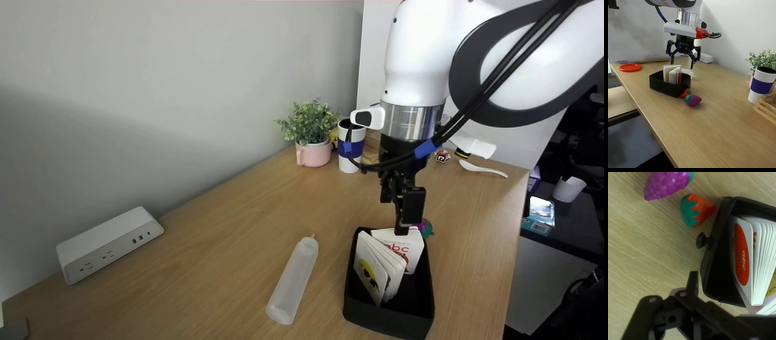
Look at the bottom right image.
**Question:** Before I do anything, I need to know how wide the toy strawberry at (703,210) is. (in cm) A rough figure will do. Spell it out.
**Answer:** Four centimetres.

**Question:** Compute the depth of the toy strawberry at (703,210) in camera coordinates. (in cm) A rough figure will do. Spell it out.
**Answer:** Twenty-three centimetres.

